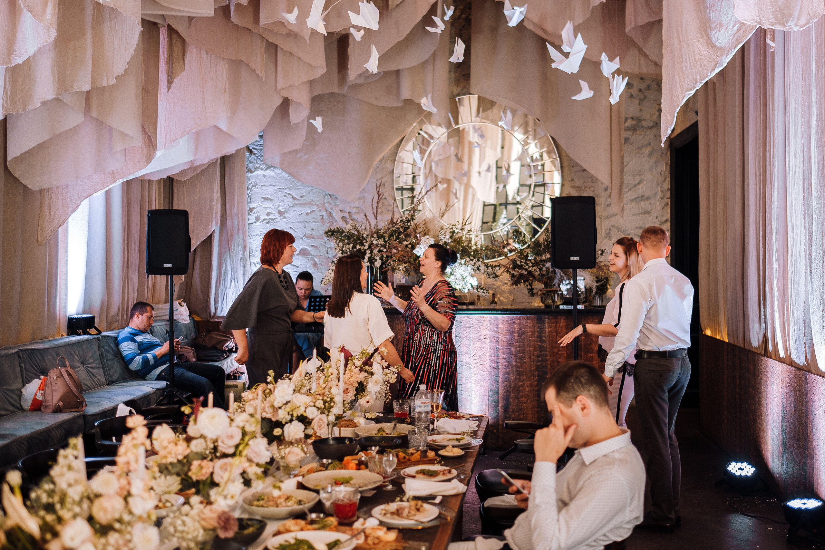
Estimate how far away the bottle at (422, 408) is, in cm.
377.8
